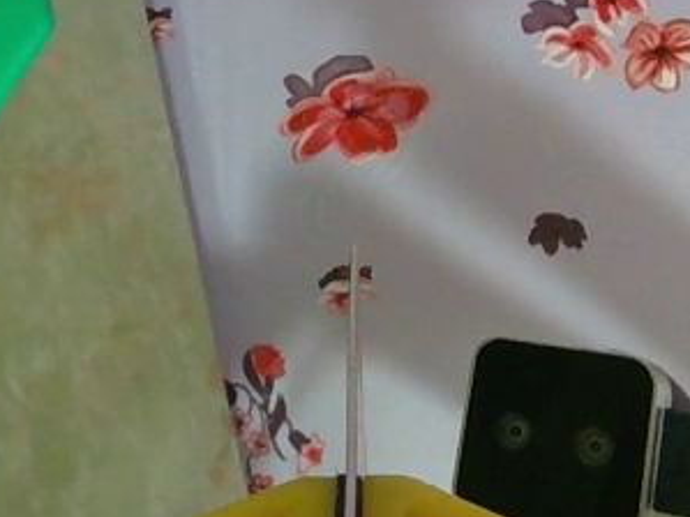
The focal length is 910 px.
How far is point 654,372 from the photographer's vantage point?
20.1cm

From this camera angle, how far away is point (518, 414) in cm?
21.1

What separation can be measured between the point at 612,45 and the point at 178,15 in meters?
0.351

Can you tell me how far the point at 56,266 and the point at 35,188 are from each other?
1.57 inches

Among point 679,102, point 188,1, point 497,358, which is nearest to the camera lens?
point 497,358

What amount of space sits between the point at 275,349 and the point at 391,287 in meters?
0.102

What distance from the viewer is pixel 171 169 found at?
66.3 centimetres

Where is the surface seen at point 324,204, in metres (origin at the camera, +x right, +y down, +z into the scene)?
(-0.016, -0.043, 0.715)

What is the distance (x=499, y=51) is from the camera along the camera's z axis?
2.295 feet

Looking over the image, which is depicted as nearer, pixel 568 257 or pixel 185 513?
pixel 185 513

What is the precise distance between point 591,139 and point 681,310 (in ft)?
0.467

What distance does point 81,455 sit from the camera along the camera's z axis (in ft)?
1.406

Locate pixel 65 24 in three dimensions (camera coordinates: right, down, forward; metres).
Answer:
(-0.166, -0.140, 0.529)

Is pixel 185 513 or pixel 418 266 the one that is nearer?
pixel 185 513

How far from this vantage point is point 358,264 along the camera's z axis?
0.708m

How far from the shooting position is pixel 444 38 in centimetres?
70.7

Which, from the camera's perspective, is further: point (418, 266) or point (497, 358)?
point (418, 266)

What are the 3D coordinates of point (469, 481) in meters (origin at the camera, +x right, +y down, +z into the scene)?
(0.029, 0.051, 0.213)

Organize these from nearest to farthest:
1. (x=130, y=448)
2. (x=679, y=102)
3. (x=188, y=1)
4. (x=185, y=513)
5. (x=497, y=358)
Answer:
1. (x=497, y=358)
2. (x=130, y=448)
3. (x=185, y=513)
4. (x=679, y=102)
5. (x=188, y=1)

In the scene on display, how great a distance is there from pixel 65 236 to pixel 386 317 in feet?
0.985

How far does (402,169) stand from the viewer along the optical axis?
707mm

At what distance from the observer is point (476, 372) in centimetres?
21.8

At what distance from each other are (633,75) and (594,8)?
61 millimetres
